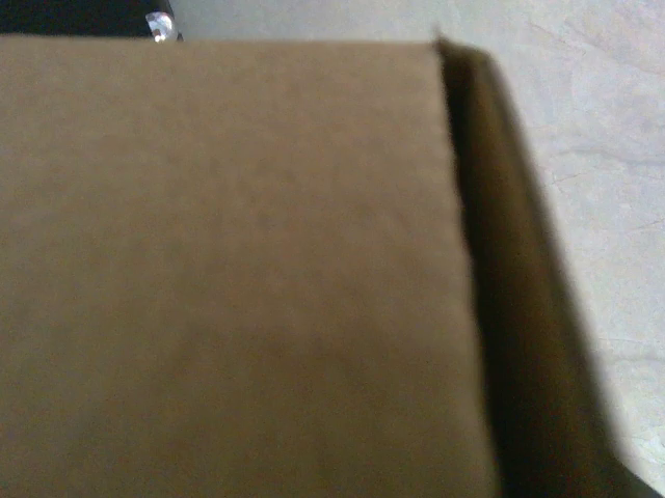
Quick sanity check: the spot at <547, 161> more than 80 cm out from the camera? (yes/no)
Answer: No
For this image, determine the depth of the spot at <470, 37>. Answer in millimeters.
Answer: Depth: 337 mm.
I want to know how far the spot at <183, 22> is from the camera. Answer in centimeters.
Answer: Depth: 32.0 cm.
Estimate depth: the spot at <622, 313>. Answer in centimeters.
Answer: Estimated at 33.3 cm.
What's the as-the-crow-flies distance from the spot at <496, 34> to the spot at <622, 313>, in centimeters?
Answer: I'd say 25.5 cm.
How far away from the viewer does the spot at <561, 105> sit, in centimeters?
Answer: I'd say 33.9 cm.
